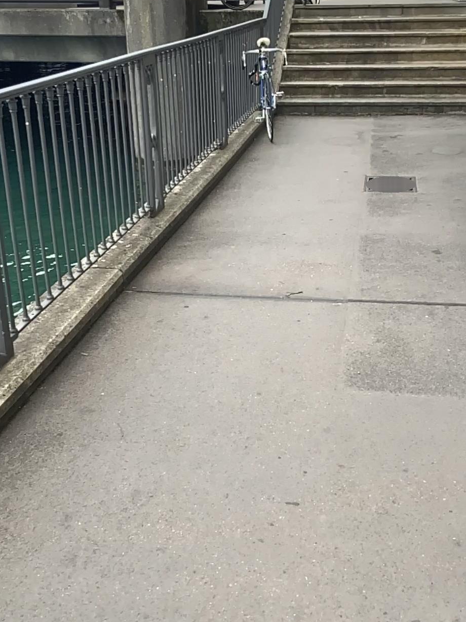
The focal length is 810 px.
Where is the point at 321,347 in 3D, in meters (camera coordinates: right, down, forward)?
(0.40, 0.16, 3.61)

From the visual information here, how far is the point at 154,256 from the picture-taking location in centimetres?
481

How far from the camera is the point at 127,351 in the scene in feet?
11.9

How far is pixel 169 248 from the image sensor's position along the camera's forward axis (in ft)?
16.1

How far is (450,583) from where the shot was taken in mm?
2201

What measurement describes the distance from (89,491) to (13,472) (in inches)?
11.5

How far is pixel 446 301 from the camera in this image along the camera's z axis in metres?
4.07

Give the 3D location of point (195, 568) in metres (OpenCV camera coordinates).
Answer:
(-0.10, 0.72, 2.29)

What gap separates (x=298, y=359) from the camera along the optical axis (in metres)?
3.51

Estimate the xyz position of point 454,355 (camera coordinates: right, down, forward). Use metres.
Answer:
(0.97, 0.19, 3.50)

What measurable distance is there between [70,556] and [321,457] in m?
0.91

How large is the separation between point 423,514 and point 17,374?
5.30ft

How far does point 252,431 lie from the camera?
2.96m

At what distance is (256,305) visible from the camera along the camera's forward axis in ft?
13.4

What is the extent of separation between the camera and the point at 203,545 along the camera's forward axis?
93.7 inches
